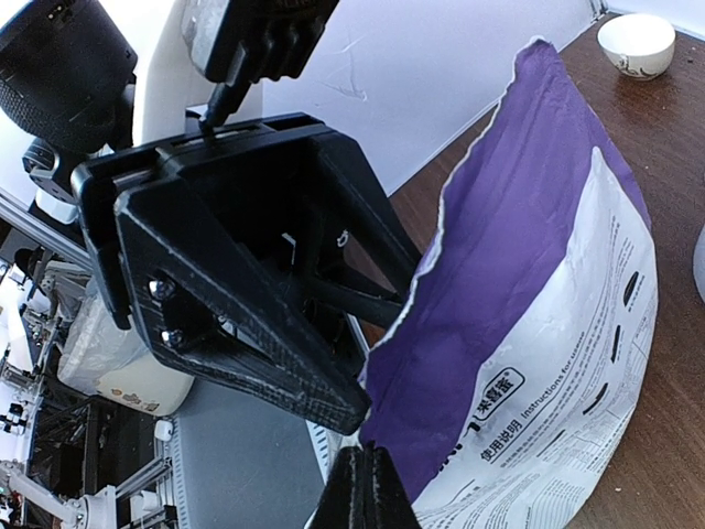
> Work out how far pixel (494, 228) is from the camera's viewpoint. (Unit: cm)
Around 10.3cm
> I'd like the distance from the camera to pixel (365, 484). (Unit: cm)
Around 7.2cm
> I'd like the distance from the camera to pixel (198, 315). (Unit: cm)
Around 10.5cm
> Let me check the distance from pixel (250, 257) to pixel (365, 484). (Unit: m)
Around 0.060m
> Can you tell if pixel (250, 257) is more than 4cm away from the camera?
Yes
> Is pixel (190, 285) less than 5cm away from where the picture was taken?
No
